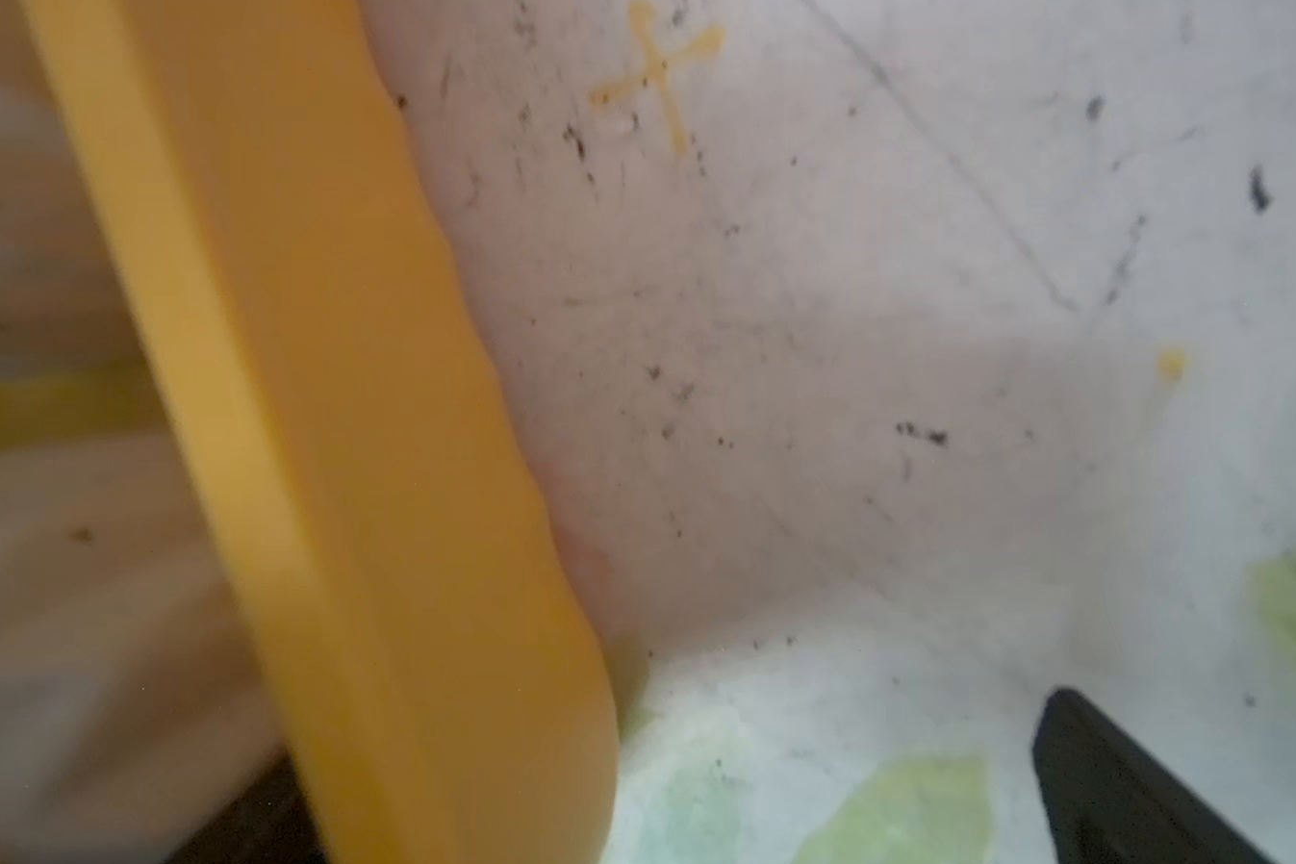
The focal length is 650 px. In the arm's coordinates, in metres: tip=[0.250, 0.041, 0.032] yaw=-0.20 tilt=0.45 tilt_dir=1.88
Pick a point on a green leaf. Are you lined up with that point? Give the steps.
Green leaf: pixel (899, 848)
Going straight down, the gripper lands at: (741, 635)
Offset right in the picture ~ 0.028 m
Offset up in the picture ~ -0.034 m
Picture right, in the arm's axes = (cos(yaw), sin(yaw)) = (cos(-0.20), sin(-0.20)) = (0.980, -0.199)
Picture up, in the arm's axes = (-sin(yaw), cos(yaw)) = (0.199, 0.980)
Move = offset right * picture right + offset up * picture up = 0.028 * (0.980, -0.199) + (-0.034) * (0.199, 0.980) = (0.021, -0.039) m
Goal = tip + move = (0.250, 0.041) + (0.021, -0.039) = (0.271, 0.002) m
Distance to move = sqrt(0.021**2 + (-0.039)**2) = 0.044 m
Lined up (within 0.02 m)? 0.044 >= 0.02, so no
